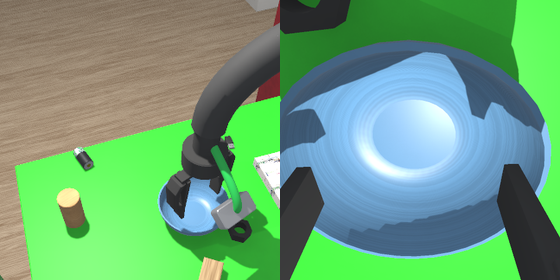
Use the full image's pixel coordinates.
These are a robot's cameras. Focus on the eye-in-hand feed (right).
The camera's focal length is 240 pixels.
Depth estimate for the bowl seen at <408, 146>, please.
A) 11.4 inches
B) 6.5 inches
B) 6.5 inches
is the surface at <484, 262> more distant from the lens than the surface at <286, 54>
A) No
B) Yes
B) Yes
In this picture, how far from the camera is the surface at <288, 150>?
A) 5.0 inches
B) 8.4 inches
A) 5.0 inches
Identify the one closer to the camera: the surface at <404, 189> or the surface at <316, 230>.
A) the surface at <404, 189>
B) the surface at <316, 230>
B) the surface at <316, 230>
